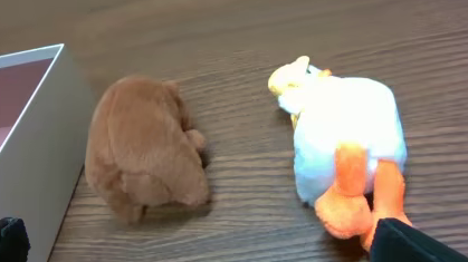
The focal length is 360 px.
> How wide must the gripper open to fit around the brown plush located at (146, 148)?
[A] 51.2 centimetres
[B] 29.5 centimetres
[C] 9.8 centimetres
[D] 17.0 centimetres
C
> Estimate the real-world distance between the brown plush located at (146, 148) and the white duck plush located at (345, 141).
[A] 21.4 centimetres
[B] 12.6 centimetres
B
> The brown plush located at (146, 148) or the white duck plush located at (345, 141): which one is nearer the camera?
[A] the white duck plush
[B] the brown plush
A
